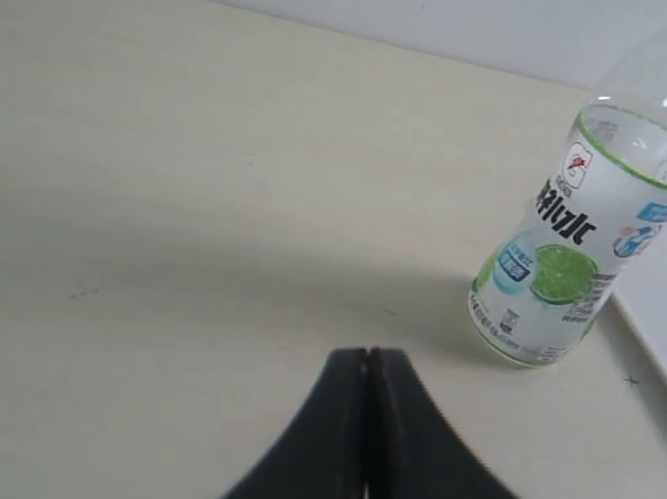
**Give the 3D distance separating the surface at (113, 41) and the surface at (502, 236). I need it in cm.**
Somewhere around 32.6 centimeters.

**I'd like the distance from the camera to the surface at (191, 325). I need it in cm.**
Maybe 33.7 centimeters.

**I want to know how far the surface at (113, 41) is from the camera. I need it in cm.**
50.2 centimeters.

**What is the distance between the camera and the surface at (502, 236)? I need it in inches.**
The depth is 18.3 inches.

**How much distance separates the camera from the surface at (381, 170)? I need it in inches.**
Somewhere near 18.9 inches.

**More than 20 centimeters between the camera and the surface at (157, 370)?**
Yes.

